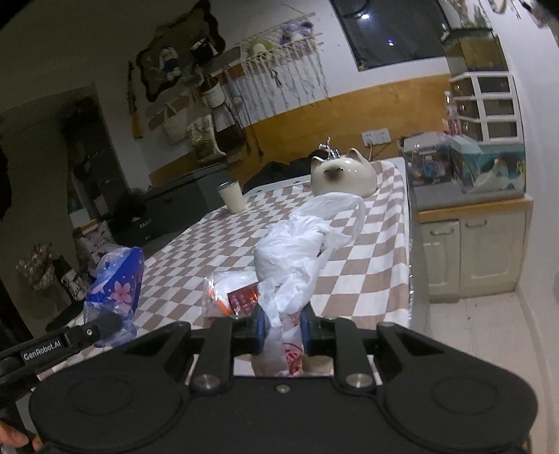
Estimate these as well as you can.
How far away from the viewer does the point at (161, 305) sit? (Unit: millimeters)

430 mm

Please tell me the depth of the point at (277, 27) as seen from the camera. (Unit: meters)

1.206 m

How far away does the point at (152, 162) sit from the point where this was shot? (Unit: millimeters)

2160 mm

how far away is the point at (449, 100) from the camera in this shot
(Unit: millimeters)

884 mm

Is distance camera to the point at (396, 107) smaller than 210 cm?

yes

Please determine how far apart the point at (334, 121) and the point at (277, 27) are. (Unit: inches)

29.0 in

